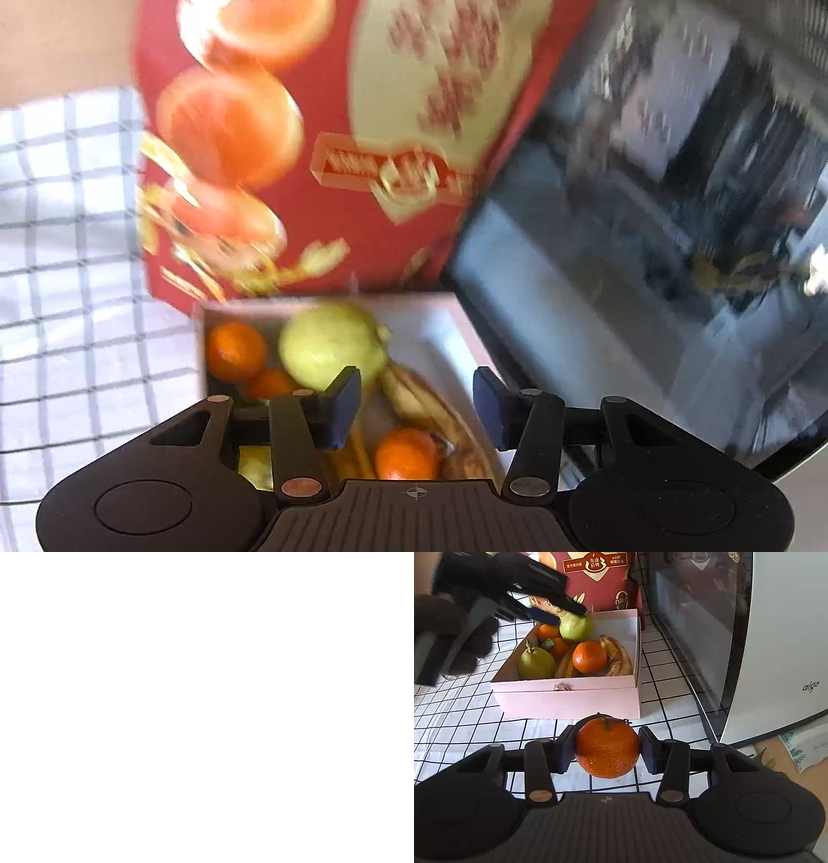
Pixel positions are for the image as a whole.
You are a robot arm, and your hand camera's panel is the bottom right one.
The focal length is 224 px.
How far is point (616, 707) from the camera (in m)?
0.269
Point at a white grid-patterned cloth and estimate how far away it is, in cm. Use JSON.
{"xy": [454, 715], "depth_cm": 34.1}
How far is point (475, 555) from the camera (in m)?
0.154
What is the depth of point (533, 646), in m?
0.388
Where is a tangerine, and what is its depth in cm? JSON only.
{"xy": [607, 747], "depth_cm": 11.8}
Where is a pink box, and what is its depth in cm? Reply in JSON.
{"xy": [568, 703], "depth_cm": 27.5}
